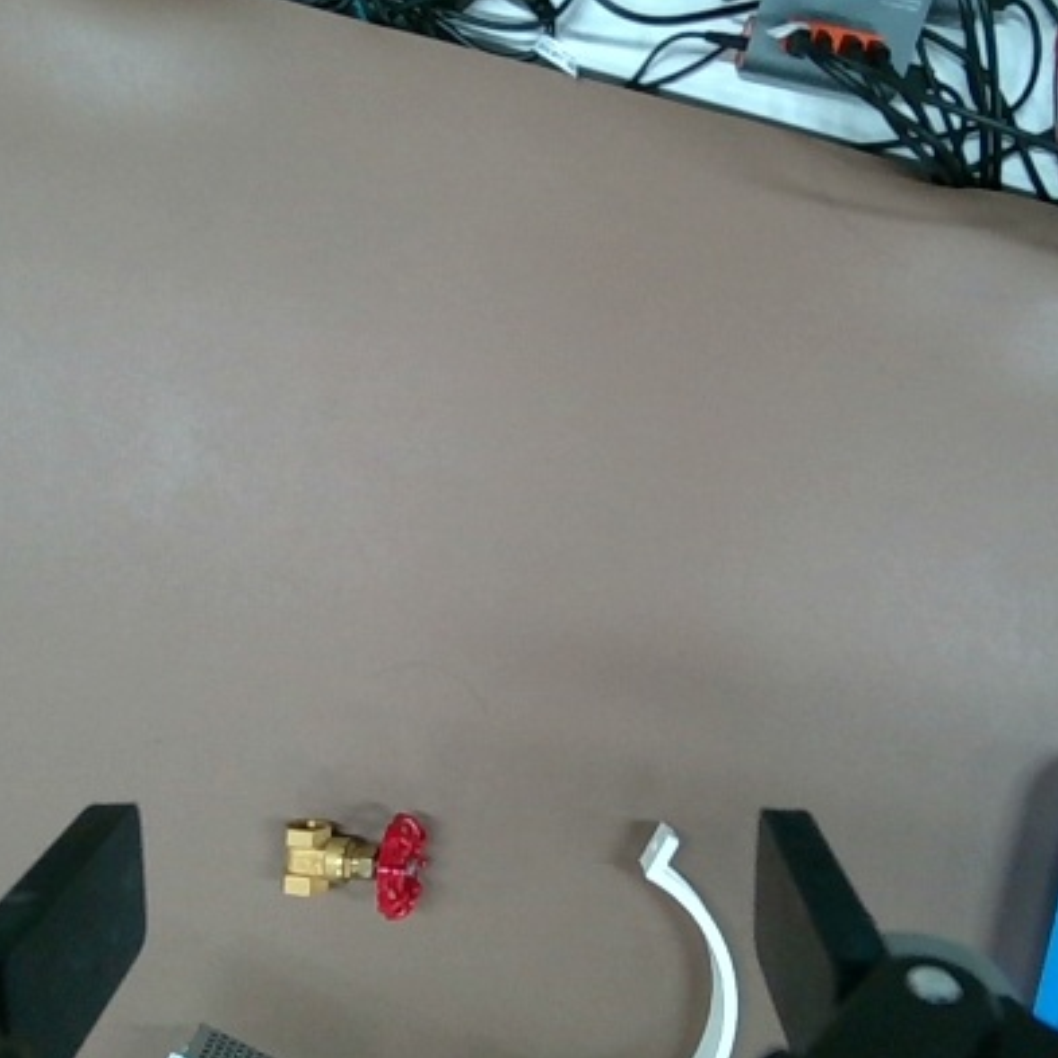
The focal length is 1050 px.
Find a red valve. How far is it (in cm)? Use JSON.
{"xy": [402, 857], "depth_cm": 52.9}
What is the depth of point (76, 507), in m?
0.569
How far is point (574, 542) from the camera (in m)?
0.585
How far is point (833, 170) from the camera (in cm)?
61.1
